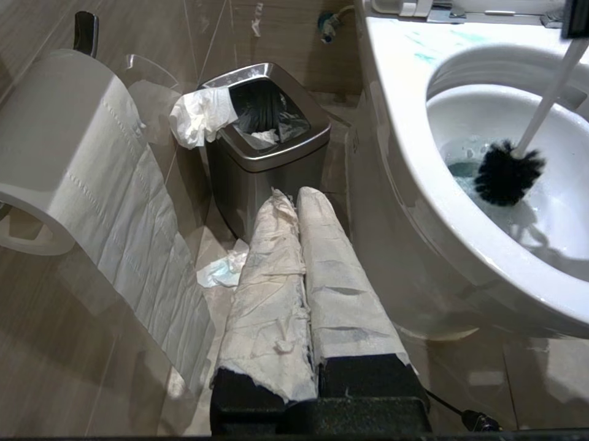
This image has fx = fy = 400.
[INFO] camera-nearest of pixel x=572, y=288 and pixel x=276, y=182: Pixel x=572, y=288
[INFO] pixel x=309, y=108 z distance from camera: 0.716 m
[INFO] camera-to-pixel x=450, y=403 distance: 0.751 m
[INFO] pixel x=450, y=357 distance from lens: 0.804 m
